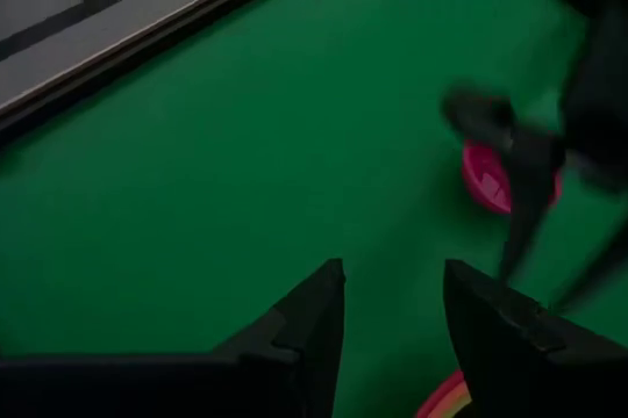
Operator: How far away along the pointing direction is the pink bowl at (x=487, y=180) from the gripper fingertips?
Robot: 28.5 centimeters
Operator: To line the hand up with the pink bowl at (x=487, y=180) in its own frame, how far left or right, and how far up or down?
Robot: right by 11.8 centimeters, down by 4.8 centimeters
